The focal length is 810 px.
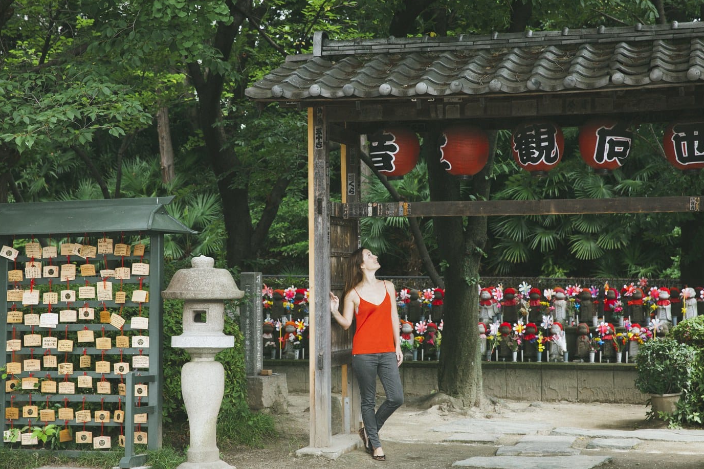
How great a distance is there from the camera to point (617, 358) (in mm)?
12350

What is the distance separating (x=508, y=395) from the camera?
41.2 ft

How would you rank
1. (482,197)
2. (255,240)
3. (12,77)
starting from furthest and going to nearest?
(255,240) → (482,197) → (12,77)

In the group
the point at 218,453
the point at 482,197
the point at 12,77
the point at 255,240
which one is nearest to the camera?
the point at 218,453

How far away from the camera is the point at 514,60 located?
746 centimetres

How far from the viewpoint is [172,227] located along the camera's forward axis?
25.3ft

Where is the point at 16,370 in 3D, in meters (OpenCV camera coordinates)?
(-3.24, 1.32, 7.81)

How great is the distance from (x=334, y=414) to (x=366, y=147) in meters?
8.76

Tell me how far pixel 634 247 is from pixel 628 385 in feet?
22.4

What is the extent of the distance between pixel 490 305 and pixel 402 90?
22.3ft

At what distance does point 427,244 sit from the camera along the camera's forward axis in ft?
64.9

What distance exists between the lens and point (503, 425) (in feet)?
34.2

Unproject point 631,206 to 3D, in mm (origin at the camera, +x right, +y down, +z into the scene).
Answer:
(2488, -251, 7247)

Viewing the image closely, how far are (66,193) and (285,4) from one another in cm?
914

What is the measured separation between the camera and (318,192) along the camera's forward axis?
26.0 feet

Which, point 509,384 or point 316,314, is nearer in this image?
point 316,314

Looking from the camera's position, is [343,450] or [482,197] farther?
[482,197]

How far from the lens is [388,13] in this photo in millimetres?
11425

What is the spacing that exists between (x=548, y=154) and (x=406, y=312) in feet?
20.5

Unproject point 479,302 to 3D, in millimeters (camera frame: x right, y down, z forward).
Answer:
(2046, 1083, 13003)

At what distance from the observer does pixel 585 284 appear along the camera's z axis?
14129 millimetres

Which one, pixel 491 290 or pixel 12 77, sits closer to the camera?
pixel 12 77

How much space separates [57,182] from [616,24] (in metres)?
16.1
